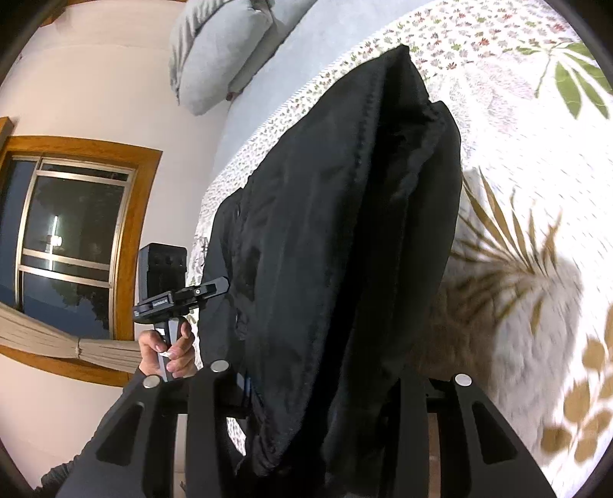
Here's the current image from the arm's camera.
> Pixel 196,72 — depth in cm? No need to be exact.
68 cm
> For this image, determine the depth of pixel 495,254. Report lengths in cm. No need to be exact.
11 cm
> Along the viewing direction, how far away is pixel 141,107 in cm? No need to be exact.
115 cm
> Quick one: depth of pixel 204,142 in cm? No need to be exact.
149 cm
